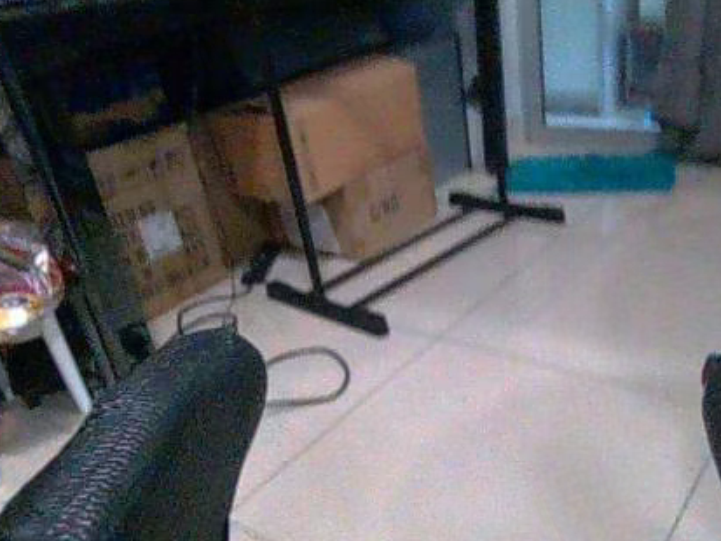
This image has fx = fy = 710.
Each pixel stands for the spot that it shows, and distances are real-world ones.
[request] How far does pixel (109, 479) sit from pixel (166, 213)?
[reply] Approximately 5.3 ft.
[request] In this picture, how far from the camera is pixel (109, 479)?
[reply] Roughly 0.2 ft from the viewpoint.
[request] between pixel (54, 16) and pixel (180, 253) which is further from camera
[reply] Pixel (180, 253) is more distant.
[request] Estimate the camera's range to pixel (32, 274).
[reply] I'd say 3.9 ft.
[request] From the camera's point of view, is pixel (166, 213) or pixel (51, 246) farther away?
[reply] Farther: pixel (166, 213)
